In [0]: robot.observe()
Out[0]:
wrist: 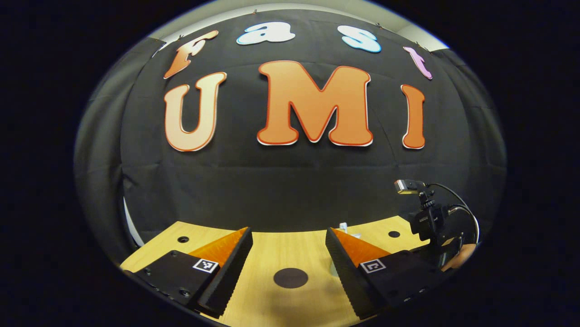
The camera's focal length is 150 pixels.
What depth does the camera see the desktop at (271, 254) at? 15.3 in
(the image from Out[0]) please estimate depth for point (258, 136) 16.7 in
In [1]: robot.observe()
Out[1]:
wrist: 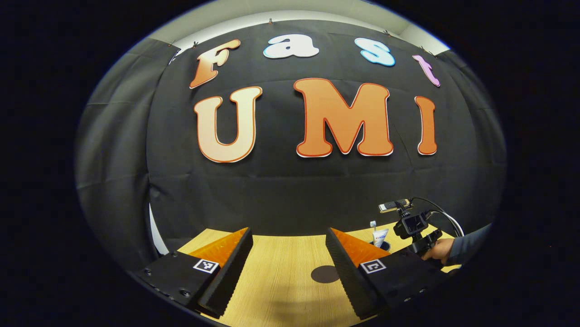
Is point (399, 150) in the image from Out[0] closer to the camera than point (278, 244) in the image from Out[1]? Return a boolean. true
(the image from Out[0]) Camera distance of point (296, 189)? 18.5 in
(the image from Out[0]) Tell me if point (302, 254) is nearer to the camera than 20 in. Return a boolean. true
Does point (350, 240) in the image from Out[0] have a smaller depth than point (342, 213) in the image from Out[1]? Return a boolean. true
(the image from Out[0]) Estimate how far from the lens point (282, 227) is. 20.2 in
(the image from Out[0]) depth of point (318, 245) 16.8 in
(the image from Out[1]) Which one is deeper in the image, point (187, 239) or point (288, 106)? point (187, 239)
